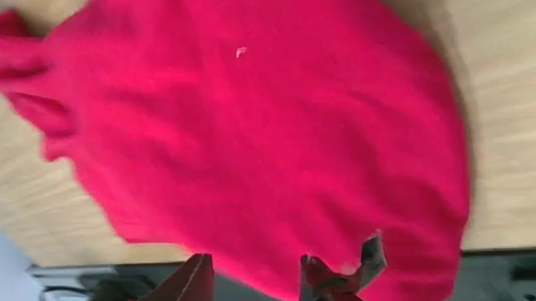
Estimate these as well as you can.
In this image, the depth of the cloth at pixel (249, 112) is roughly 0.227 m.
Lining my fingers up with the cloth takes a sideways move of 0.004 m to the left.
